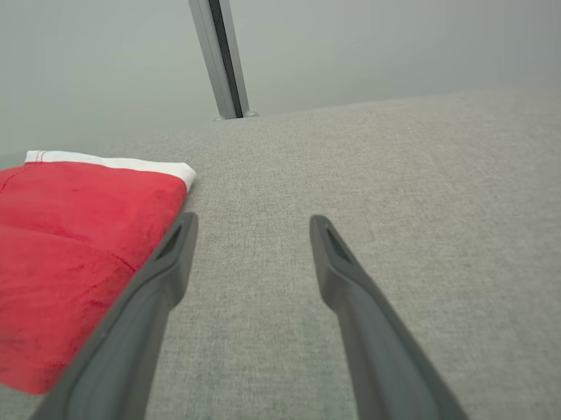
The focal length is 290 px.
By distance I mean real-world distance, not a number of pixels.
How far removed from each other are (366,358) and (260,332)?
0.09 meters

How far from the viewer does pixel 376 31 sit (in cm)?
55.1

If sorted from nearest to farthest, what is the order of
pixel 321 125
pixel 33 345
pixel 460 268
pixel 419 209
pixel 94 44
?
pixel 33 345 < pixel 460 268 < pixel 419 209 < pixel 321 125 < pixel 94 44

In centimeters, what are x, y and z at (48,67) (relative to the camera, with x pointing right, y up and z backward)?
(-50.7, 31.3, -56.4)

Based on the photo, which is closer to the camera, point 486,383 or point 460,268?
point 486,383

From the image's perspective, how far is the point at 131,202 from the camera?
0.604 ft

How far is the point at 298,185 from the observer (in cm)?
22.4

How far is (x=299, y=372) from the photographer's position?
12.8 centimetres

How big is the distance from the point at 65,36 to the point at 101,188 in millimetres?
569

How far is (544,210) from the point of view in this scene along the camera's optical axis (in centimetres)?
18.2

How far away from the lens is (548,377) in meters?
0.12

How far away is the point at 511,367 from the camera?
122 mm

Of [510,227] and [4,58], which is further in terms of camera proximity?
[4,58]

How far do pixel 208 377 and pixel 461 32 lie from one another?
0.70 metres

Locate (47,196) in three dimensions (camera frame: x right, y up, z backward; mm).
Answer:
(-163, 10, -184)

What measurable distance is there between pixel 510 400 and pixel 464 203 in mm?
115

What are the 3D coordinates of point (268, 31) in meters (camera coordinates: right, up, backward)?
(-0.024, 0.351, -0.551)

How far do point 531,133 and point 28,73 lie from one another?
2.847 feet

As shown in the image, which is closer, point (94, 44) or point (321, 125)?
point (321, 125)

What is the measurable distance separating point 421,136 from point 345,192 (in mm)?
106

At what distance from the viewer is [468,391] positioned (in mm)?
118

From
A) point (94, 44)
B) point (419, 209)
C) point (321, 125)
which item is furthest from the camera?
point (94, 44)

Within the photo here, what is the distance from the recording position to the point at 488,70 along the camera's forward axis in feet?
1.93
